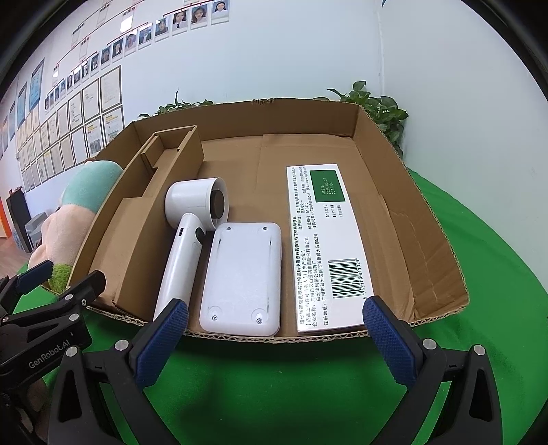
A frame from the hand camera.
Quick sanity check: point (x=376, y=380) more than 20 centimeters out from the camera? Yes or no? Answer: No
What is the depth value of point (x=140, y=376)? Answer: 5.0 centimeters
What's the z-distance of point (x=288, y=60) from the camera? Answer: 81.8 centimeters
depth of point (x=262, y=116) Answer: 31.4 centimeters
what is distance of point (x=428, y=232) to the camera Answer: 15.2 centimeters
How much is the distance from point (x=396, y=252) to point (x=376, y=380)? Answer: 12.8 centimeters
How far away from the viewer does point (x=328, y=140) sit? Answer: 32.1 centimeters
Give the depth of point (x=396, y=252) relative to the camera. Answer: 19.1 centimeters
